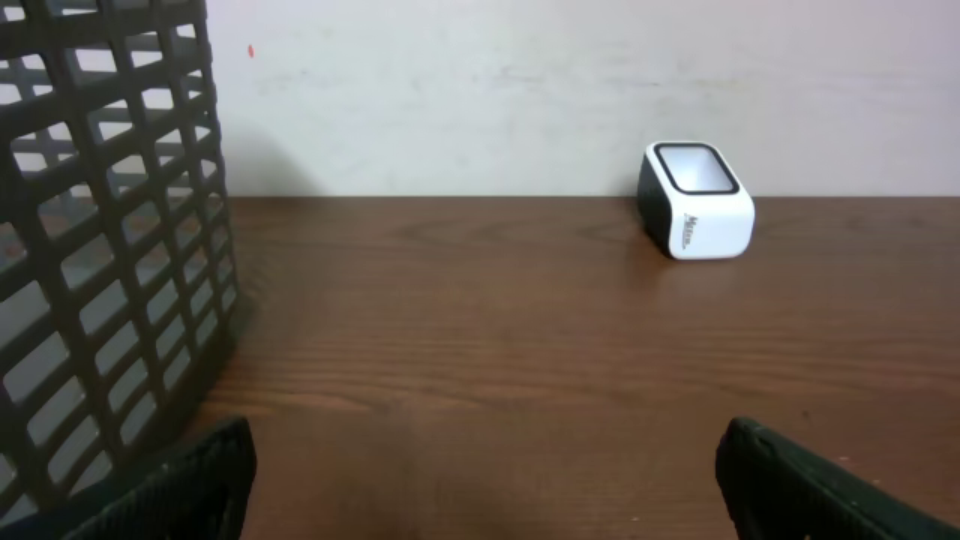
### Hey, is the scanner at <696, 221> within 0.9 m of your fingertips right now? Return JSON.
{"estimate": true}

